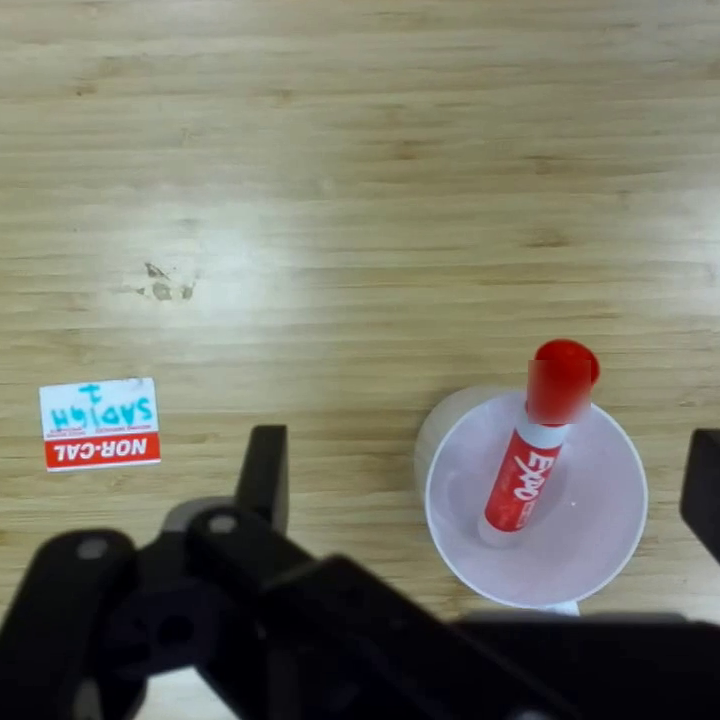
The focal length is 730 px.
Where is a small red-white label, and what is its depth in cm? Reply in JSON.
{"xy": [102, 425], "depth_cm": 32.7}
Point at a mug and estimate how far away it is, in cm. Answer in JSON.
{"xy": [600, 521], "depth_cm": 25.8}
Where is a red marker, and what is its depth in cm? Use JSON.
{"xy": [523, 480], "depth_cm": 24.6}
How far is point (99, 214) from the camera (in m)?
0.323
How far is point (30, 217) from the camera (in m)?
0.322
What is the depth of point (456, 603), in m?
0.334
